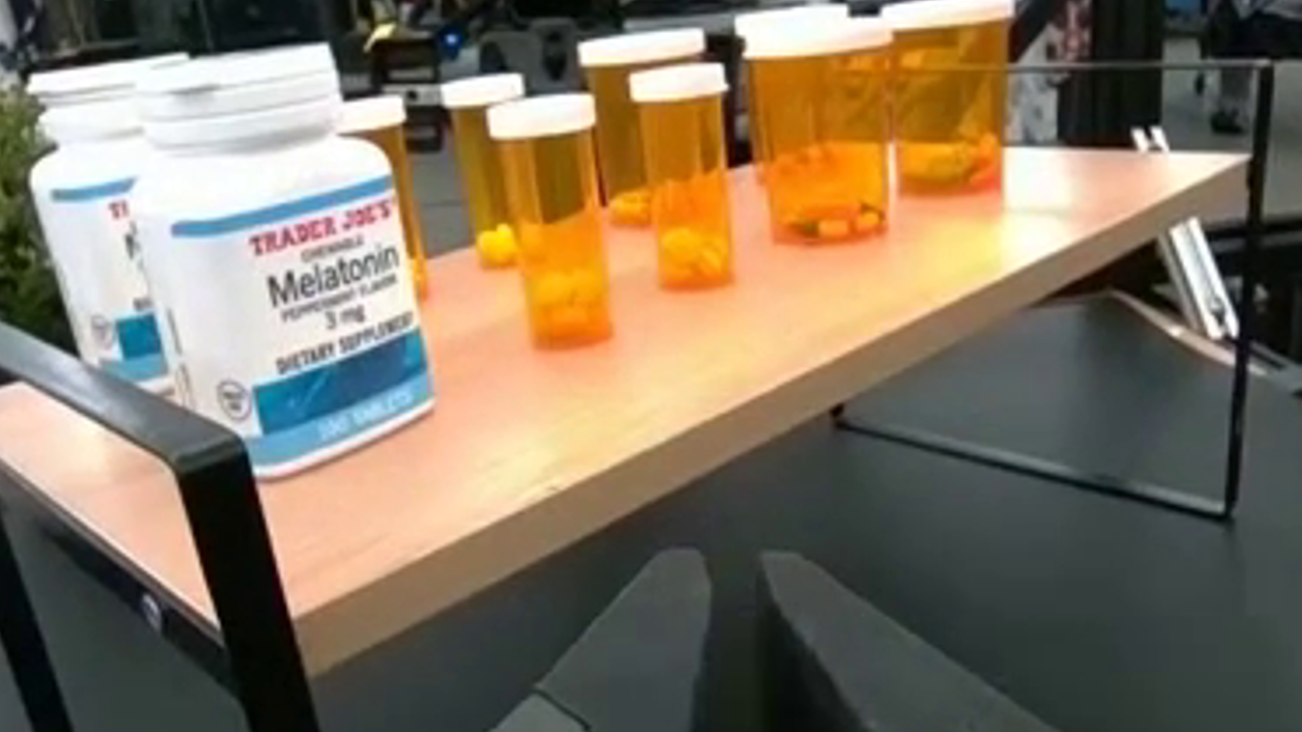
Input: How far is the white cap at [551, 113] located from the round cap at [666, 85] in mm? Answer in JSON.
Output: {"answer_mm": 49}
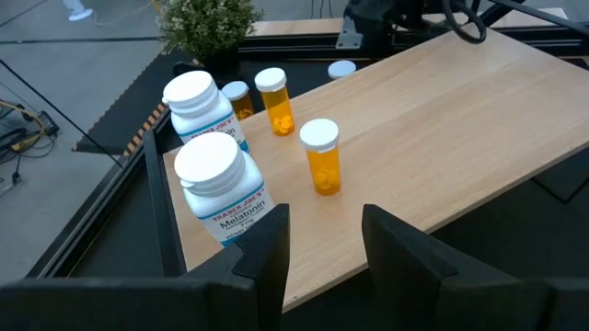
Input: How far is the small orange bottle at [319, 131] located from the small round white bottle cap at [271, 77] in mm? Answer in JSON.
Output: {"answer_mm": 84}
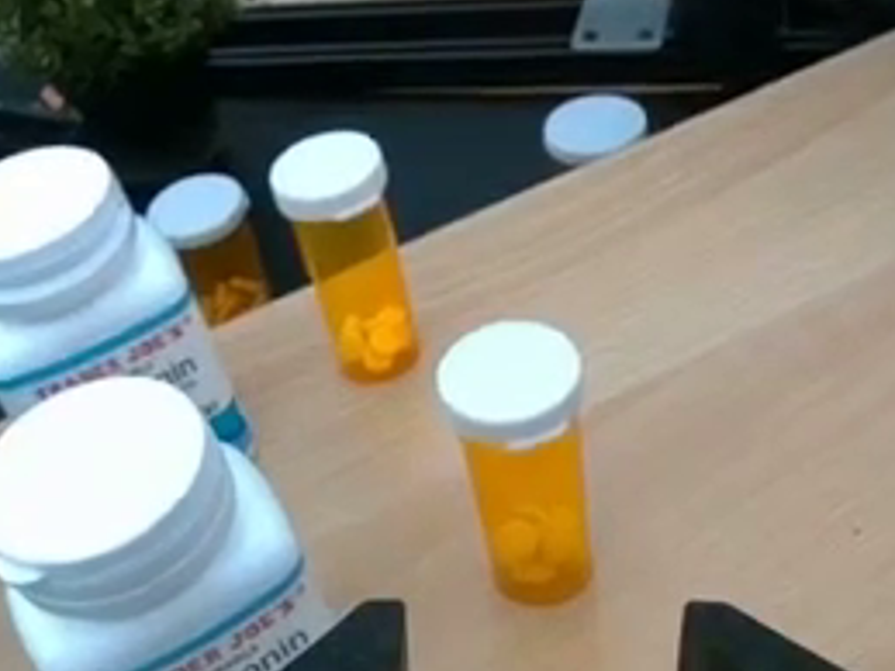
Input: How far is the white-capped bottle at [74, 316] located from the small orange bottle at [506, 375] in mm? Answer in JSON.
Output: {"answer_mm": 93}
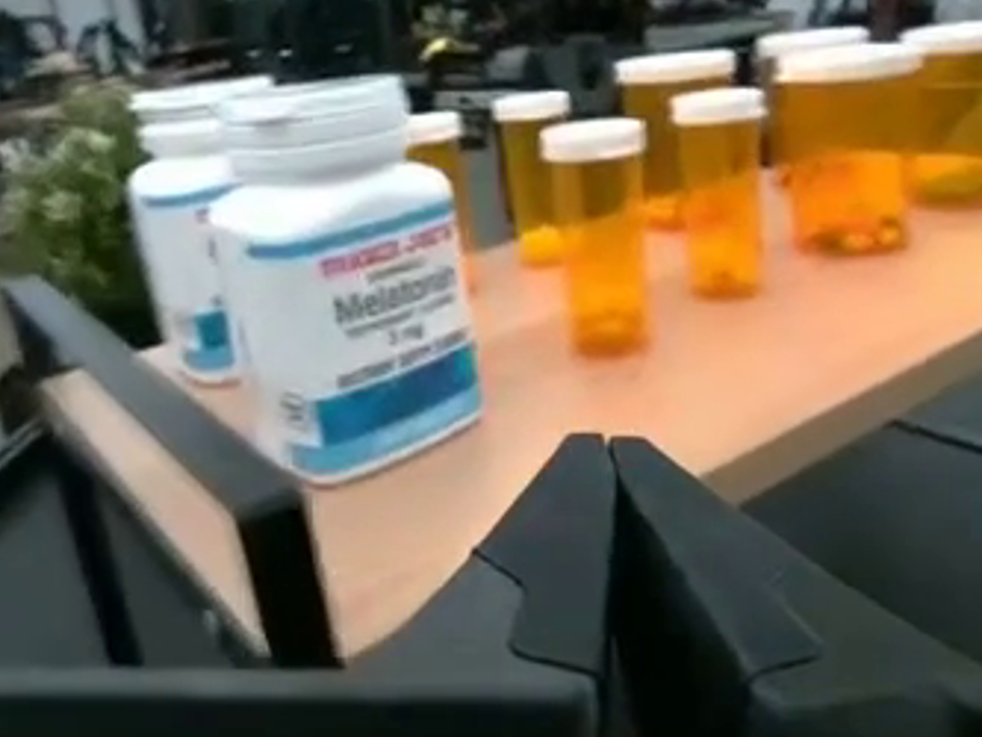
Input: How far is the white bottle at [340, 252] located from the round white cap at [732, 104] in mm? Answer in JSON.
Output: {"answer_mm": 139}
